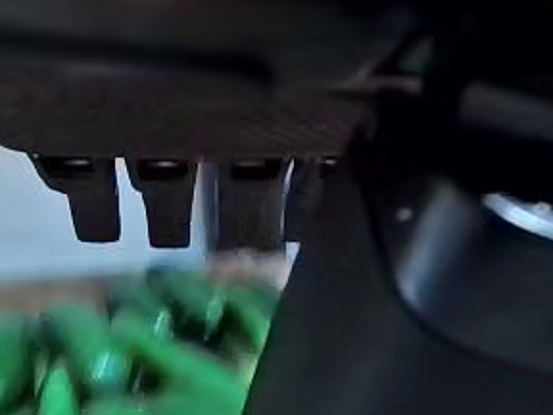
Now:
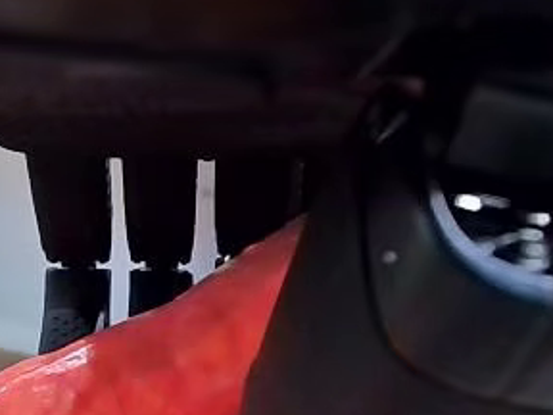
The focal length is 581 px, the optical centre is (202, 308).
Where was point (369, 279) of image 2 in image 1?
on the gripper
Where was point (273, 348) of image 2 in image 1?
on the gripper
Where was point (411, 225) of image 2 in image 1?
on the gripper
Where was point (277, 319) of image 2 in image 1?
on the gripper
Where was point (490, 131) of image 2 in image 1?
on the gripper
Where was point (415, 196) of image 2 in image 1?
on the gripper
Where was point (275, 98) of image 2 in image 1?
on the gripper
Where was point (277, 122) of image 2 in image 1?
on the gripper
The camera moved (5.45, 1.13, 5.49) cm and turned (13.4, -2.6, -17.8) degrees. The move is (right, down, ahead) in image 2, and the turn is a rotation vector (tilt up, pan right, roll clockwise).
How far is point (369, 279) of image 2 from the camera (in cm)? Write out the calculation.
Match in image 1: it moves with the camera, so can't triangulate
Estimated depth ≈ 5.6 cm
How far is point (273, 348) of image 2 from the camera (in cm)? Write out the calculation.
Match in image 1: it moves with the camera, so can't triangulate
Estimated depth ≈ 7.1 cm
